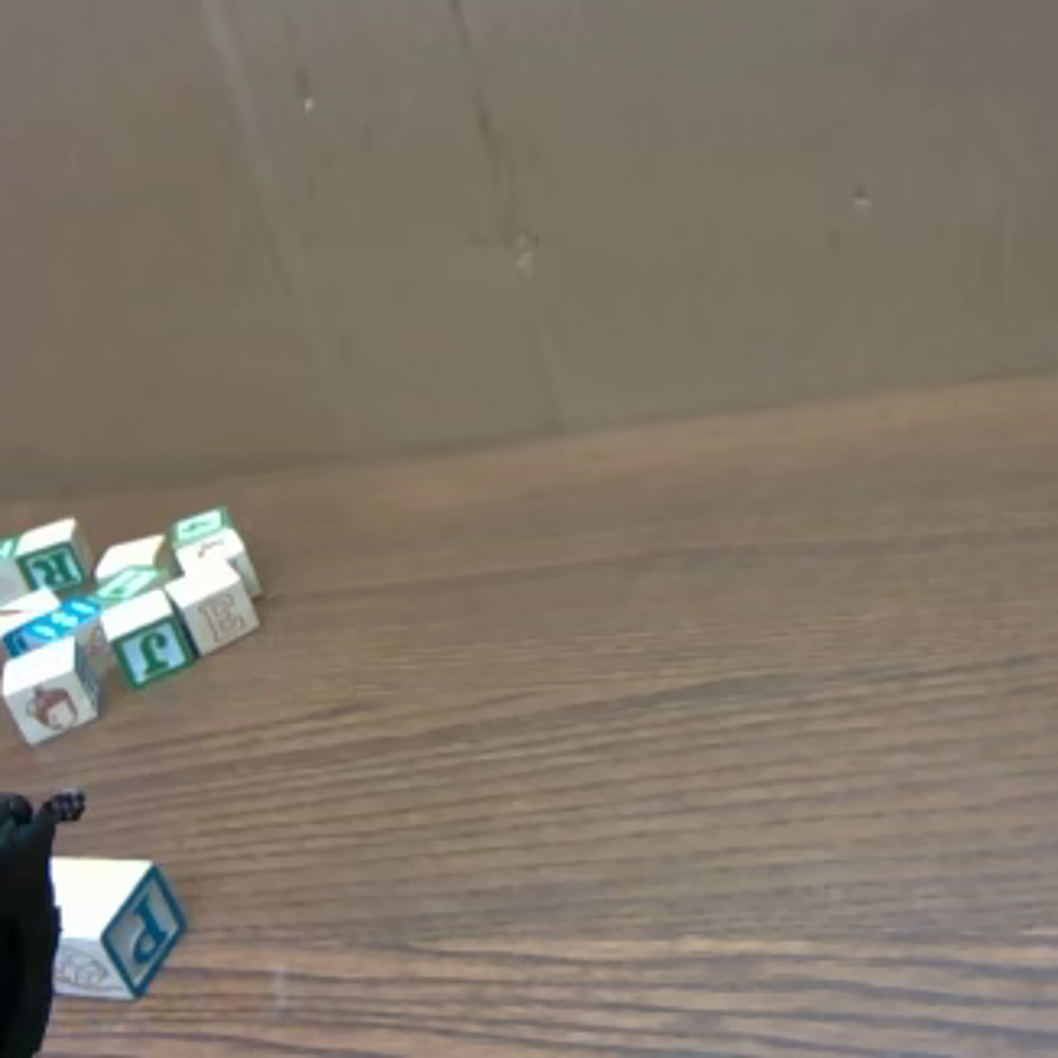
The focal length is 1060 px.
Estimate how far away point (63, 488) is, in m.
0.762
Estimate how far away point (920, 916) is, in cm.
29.3
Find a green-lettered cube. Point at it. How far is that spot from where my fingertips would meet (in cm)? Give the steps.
Where the fingertips would meet: at (604, 856), depth ≈ 9.5 cm
Green-lettered cube: at (144, 624), depth ≈ 48.0 cm
Forward = object depth - fingertip depth = 48.0 - 9.5 = 38.5 cm
Right of the fingertips ≈ -21.1 cm
Down from the fingertips ≈ 3.6 cm
Distance = √(forward² + right² + down²) = √(38.5² + (-21.1)² + 3.6²) = 44.1 cm
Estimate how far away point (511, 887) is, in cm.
33.4
